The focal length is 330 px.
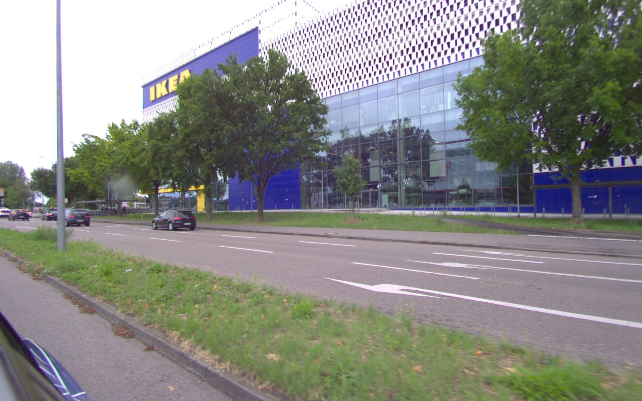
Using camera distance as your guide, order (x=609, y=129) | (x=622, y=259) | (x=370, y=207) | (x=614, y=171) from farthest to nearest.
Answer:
(x=370, y=207) > (x=614, y=171) > (x=609, y=129) > (x=622, y=259)

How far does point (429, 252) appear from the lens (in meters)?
11.1

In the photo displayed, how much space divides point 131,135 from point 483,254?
164 ft

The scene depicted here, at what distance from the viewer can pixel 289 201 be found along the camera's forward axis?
165 feet

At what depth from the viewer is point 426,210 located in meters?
37.4

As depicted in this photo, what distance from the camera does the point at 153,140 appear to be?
113 feet

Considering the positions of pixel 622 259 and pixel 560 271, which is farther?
pixel 622 259

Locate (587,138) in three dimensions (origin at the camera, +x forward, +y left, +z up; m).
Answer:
(18.60, -15.13, 3.31)

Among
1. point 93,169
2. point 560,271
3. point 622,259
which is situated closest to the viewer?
point 560,271

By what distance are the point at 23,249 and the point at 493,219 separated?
2419 cm

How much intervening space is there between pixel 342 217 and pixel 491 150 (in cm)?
1211

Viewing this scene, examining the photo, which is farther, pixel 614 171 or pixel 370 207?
pixel 370 207

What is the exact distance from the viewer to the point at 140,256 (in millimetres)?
9708

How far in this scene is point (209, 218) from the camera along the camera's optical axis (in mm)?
35477

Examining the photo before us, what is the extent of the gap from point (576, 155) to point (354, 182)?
43.1 ft

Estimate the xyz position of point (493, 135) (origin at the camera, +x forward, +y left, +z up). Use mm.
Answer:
(18922, -10063, 3532)

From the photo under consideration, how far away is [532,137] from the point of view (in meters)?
19.8

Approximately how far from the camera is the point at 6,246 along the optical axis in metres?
11.8

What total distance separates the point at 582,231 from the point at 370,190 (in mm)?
26562

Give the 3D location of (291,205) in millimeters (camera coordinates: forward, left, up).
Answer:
(49990, 3683, -844)

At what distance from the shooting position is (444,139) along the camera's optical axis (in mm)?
36295

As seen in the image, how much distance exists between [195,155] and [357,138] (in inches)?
1318

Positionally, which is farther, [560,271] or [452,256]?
[452,256]
